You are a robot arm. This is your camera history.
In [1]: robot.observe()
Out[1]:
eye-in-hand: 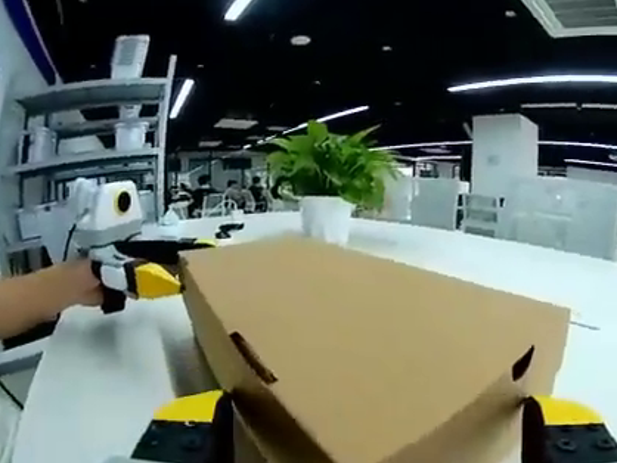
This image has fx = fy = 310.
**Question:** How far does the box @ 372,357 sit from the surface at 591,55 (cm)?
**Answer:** 373.7 cm

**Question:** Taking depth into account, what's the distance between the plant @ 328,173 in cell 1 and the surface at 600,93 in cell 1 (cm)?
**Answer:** 462.9 cm

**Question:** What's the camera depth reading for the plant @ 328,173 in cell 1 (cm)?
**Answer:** 77.4 cm

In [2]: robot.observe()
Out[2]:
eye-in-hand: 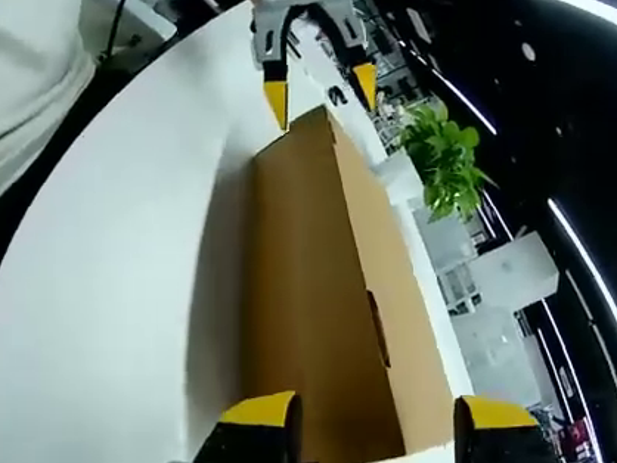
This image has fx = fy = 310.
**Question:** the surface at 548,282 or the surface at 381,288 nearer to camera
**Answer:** the surface at 381,288

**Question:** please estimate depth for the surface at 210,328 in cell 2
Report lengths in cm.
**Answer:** 18.2 cm

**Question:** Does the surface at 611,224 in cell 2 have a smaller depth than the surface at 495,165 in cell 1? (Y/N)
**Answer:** Y

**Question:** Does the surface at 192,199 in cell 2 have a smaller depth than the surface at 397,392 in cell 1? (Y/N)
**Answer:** N

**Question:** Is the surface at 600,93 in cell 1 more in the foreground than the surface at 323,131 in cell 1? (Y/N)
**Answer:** N

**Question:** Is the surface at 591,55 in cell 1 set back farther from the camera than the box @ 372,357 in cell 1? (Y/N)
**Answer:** Y

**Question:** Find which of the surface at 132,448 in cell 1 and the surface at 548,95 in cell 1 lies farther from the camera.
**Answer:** the surface at 548,95 in cell 1

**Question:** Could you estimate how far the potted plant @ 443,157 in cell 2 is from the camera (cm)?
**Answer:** 76.5 cm

